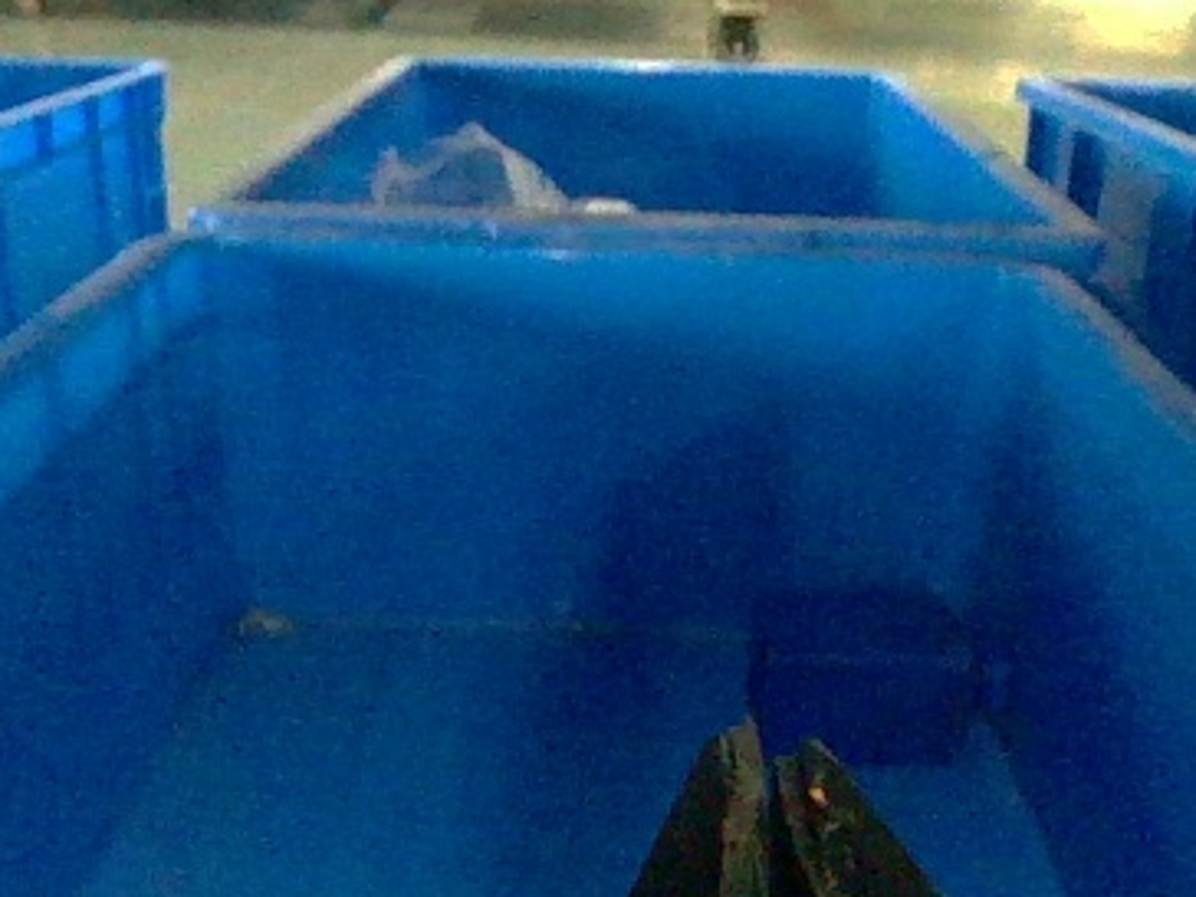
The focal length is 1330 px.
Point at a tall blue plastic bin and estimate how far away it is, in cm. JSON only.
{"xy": [921, 182], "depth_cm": 76.1}
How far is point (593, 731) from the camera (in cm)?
47.2
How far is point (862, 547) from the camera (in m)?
0.509
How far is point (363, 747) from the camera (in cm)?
46.1
